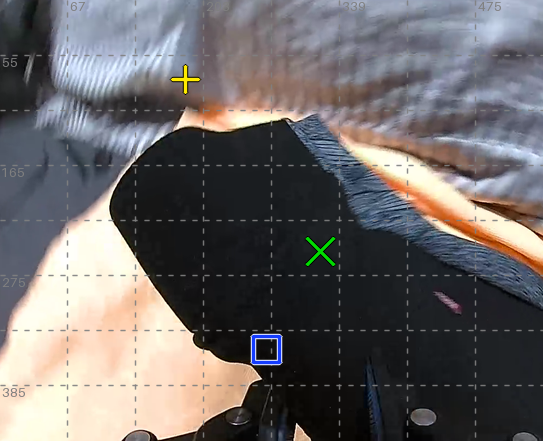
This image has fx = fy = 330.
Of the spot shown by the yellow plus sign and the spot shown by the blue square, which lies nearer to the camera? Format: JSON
{"answer": "spot shown by the blue square"}
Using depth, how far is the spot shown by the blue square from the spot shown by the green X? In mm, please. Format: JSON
{"answer_mm": 47}
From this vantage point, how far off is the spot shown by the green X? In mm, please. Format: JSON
{"answer_mm": 138}
